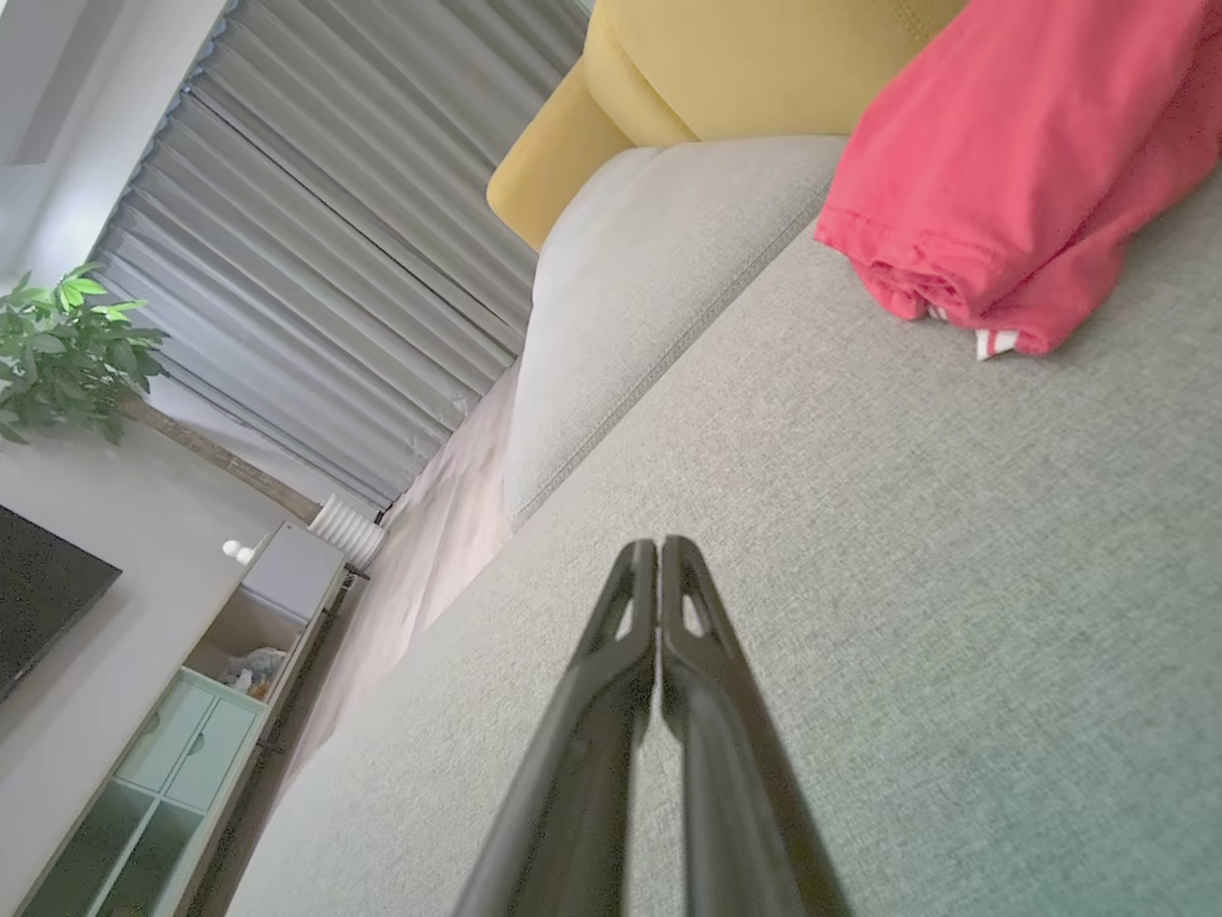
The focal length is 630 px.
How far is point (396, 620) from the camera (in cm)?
222.6
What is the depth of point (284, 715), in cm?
275.4
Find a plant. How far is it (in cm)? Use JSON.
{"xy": [65, 348], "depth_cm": 256.6}
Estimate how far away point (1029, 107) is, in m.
0.19
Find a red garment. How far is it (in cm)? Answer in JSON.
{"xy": [1066, 110], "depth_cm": 17.6}
